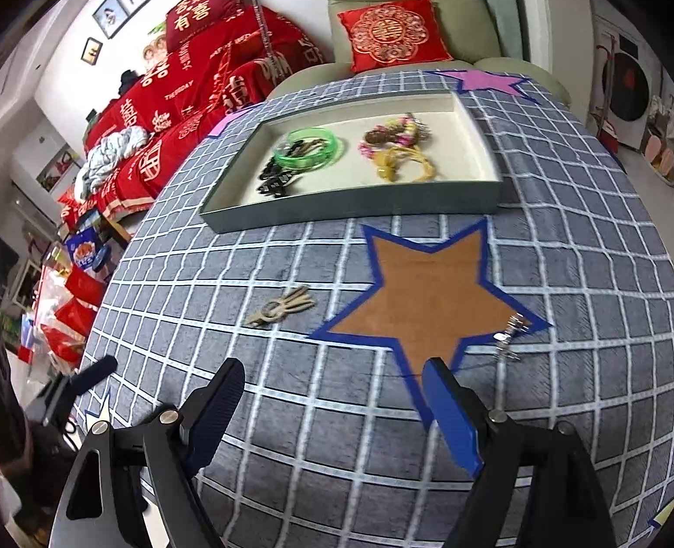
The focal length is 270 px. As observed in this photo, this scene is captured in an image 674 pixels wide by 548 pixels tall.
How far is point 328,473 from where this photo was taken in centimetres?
12.9

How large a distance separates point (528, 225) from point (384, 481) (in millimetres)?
215

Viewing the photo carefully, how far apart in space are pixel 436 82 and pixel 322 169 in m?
0.321

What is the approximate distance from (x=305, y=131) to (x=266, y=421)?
1.054 ft

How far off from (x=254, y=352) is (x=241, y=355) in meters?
0.013

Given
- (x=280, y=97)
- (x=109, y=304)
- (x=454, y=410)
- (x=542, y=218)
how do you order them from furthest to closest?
(x=280, y=97) → (x=109, y=304) → (x=542, y=218) → (x=454, y=410)

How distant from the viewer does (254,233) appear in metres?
0.263

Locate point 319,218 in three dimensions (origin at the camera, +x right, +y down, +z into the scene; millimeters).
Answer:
(-16, -50, 238)

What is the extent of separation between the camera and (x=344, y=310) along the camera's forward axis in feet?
0.613

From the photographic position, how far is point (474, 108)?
29.3 centimetres

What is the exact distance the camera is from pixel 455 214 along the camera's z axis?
0.204 meters

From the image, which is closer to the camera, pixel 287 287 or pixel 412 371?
pixel 412 371

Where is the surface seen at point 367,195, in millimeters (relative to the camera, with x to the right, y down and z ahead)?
(24, -62, 205)

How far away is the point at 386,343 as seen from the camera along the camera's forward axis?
0.543 feet

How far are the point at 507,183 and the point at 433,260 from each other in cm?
12.1

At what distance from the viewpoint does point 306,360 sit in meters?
0.174

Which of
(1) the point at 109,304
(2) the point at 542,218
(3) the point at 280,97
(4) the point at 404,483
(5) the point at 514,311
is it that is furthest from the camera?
(3) the point at 280,97

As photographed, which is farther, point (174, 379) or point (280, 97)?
point (280, 97)

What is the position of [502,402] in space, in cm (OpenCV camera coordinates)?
(9.9, 7.3, 12.3)

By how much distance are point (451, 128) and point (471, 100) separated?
4.72 inches

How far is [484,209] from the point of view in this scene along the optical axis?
19.2cm

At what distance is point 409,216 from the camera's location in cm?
21.6

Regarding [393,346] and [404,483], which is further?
[393,346]
